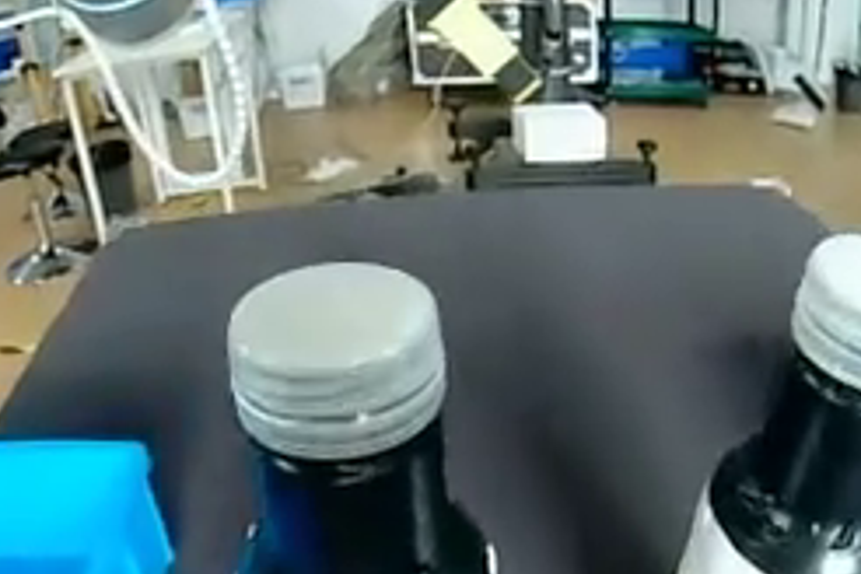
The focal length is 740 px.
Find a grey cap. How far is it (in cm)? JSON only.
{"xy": [334, 344], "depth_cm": 12.6}
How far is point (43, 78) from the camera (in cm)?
321.1
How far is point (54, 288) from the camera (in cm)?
231.3
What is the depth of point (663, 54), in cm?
352.5
